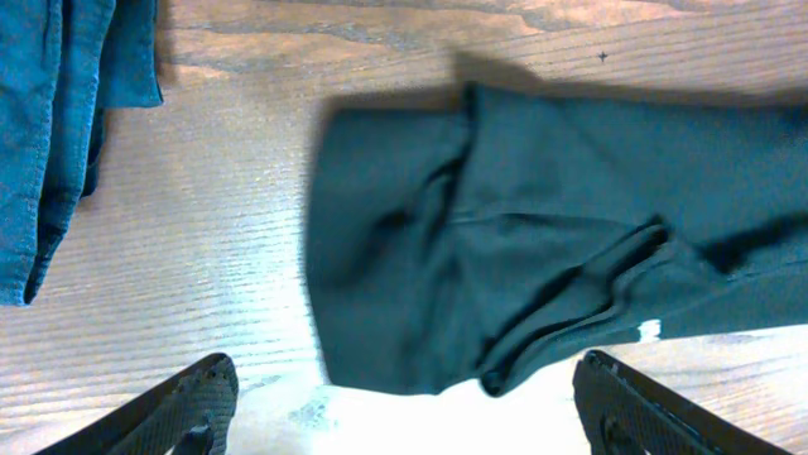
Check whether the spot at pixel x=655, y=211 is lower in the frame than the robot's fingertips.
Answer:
No.
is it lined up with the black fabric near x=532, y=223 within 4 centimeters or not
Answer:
no
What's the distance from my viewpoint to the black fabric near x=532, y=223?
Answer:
Around 26.0 centimeters.
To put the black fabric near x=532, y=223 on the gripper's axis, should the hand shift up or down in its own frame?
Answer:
Down.
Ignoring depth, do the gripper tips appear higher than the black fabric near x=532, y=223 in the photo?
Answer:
No.
